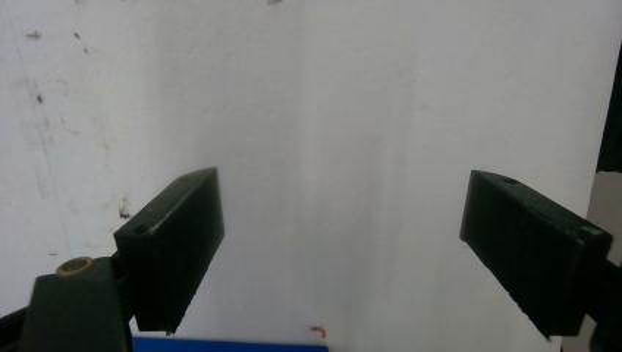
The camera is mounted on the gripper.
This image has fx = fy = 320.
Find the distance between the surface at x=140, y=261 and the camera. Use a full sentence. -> The picture puts the surface at x=140, y=261 at a depth of 67 millimetres.
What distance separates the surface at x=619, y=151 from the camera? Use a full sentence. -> As far as I can tell, the surface at x=619, y=151 is 167 millimetres from the camera.
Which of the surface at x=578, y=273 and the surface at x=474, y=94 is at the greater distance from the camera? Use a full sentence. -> When the surface at x=578, y=273 and the surface at x=474, y=94 are compared by camera distance, the farther is the surface at x=474, y=94.
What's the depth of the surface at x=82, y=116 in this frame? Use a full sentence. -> As far as I can tell, the surface at x=82, y=116 is 170 millimetres from the camera.
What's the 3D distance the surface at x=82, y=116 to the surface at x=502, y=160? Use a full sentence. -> From the surface at x=82, y=116 to the surface at x=502, y=160 it is 223 millimetres.
